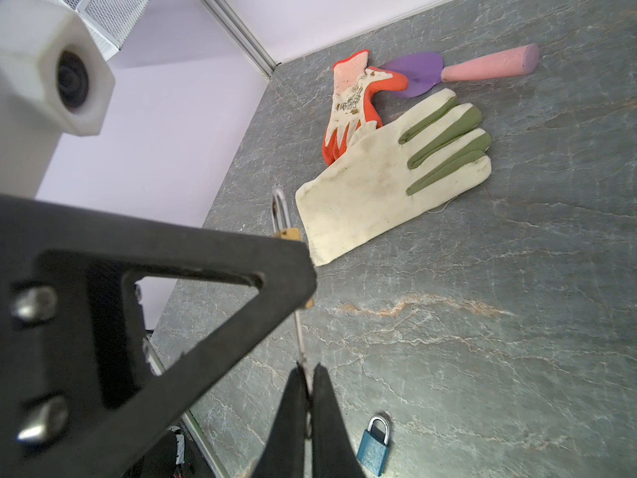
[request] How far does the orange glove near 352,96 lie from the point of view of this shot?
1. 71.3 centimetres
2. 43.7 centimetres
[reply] 2
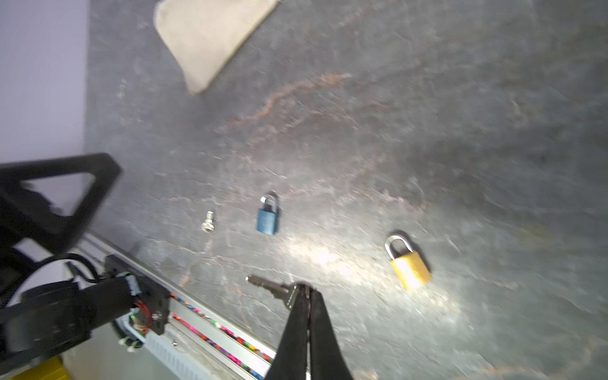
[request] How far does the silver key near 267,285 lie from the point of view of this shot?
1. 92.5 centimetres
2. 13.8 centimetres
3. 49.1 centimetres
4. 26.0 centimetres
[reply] 4
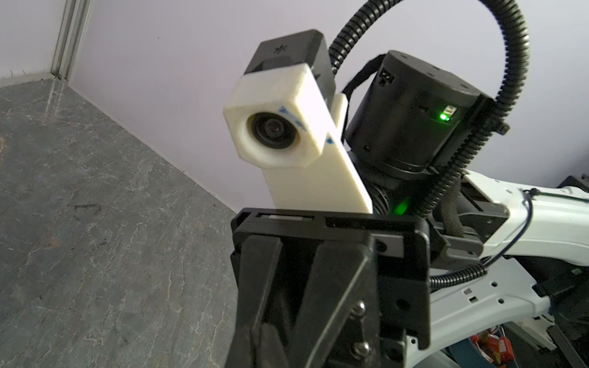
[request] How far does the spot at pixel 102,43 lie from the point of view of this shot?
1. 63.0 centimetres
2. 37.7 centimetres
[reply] 1
